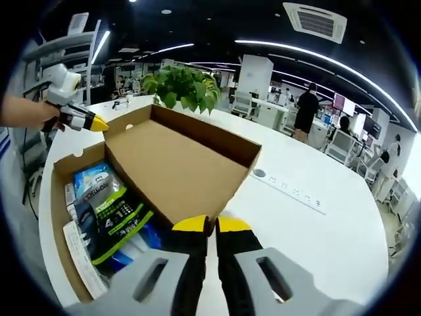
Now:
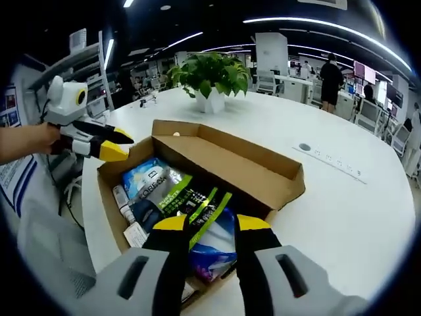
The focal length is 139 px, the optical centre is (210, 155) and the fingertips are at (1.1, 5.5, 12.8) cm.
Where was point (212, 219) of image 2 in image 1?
[133, 233]
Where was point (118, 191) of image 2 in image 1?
[69, 189]
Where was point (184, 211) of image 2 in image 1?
[113, 220]
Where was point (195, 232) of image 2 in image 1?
[116, 241]
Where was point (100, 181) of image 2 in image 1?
[54, 176]
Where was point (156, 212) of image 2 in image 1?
[92, 216]
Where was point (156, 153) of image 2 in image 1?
[107, 159]
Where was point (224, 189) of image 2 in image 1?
[148, 207]
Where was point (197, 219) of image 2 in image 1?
[121, 230]
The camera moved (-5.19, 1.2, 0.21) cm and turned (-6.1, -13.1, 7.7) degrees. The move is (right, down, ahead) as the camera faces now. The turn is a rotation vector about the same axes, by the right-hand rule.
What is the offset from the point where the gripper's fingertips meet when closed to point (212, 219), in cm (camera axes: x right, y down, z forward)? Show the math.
Match in image 1: (133, 233)
Lens distortion: too large to triangulate
Depth ≈ 15.4 cm
Right of the camera ≈ 0.3 cm
Down from the camera ≈ 7.7 cm
Offset = (right, down, depth) − fingertips = (0.3, 7.7, 15.4) − (1.1, 5.5, 12.8) = (-0.8, 2.2, 2.6) cm
Between the fingers? no
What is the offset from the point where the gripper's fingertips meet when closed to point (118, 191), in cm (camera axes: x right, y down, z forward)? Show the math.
Match in image 1: (69, 189)
Lens distortion: too large to triangulate
Depth ≈ 24.3 cm
Right of the camera ≈ -19.8 cm
Down from the camera ≈ 7.7 cm
Offset = (right, down, depth) − fingertips = (-19.8, 7.7, 24.3) − (1.1, 5.5, 12.8) = (-20.9, 2.2, 11.5) cm
Between the fingers? no
